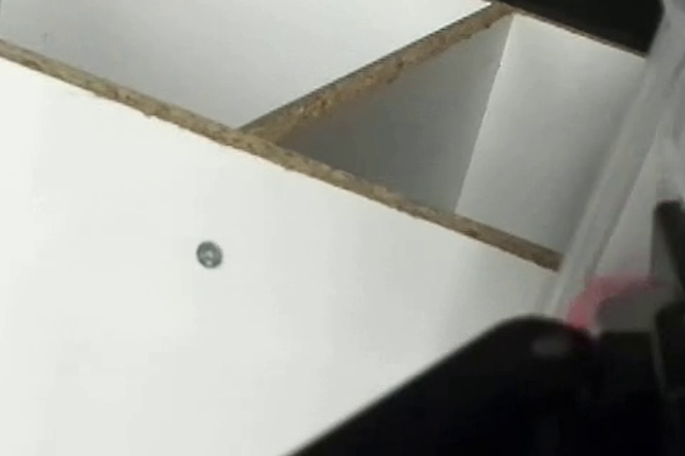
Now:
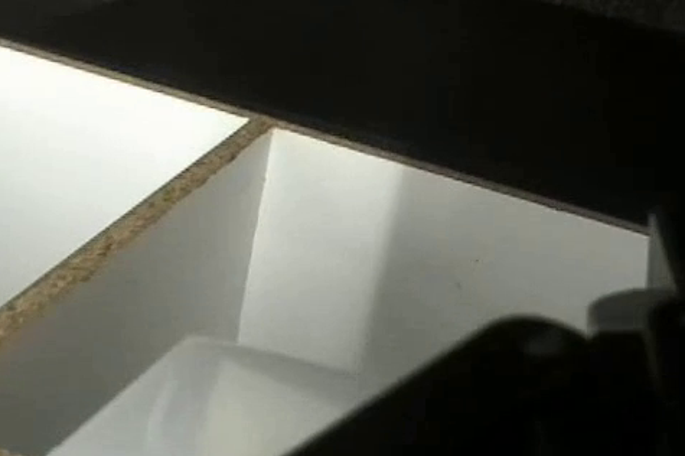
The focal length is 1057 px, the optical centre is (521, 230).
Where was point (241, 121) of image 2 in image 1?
[485, 3]
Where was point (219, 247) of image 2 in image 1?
[461, 118]
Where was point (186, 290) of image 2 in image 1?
[435, 149]
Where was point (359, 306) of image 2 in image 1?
[576, 203]
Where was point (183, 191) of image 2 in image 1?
[452, 39]
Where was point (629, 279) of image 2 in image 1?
out of view
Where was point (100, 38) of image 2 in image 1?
out of view
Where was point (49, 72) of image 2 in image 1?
out of view
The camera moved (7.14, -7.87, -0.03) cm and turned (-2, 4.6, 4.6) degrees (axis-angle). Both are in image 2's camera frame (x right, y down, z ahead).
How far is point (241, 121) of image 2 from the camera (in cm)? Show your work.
Same point in image 1: (485, 3)
Lens distortion: small
With the camera's turn undone = (485, 3) rotated by (2, -4.6, -4.6) degrees = (379, -30)
Shift in y = -30 - 121 = -151 px
Pixels from centre = -30 - 230 = -260 px
Depth = (focal length × move down - pixels from centre × move ahead) / shift = (1057 × (-7.87) - (-260) × (-0.03)) / (-151) = (-8318.59 - 7.8) / (-151) = -8326.39 / (-151) = 55.1 cm
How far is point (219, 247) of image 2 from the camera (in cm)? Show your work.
Same point in image 1: (461, 118)
Lens distortion: small
With the camera's turn undone = (461, 118) rotated by (2, -4.6, -4.6) degrees = (365, 88)
Shift in y = 88 - 247 = -159 px
Pixels from centre = 88 - 230 = -142 px
Depth = (focal length × move down - pixels from centre × move ahead) / shift = (1057 × (-7.87) - (-142) × (-0.03)) / (-159) = (-8318.59 - 4.26) / (-159) = -8322.85 / (-159) = 52.3 cm
